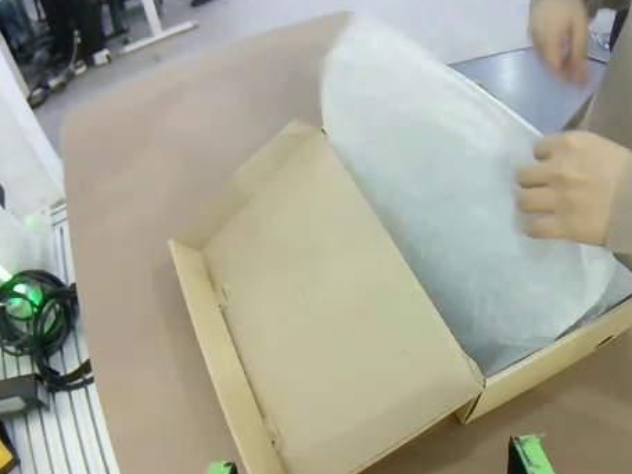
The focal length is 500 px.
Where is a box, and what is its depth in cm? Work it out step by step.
Location: (336, 363)
Endpoints: (337, 158), (469, 420)
Size in pixels = sqrt((469 - 337)^2 + (420 - 158)^2) = 293 px
Physical size ≈ 28.9 cm
Distance from the camera = focal length * physical size / size in pixels = 500 * 28.9 / 293 = 49.3 cm
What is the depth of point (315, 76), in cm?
77.5
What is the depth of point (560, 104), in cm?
215.1
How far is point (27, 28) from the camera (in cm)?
254.7
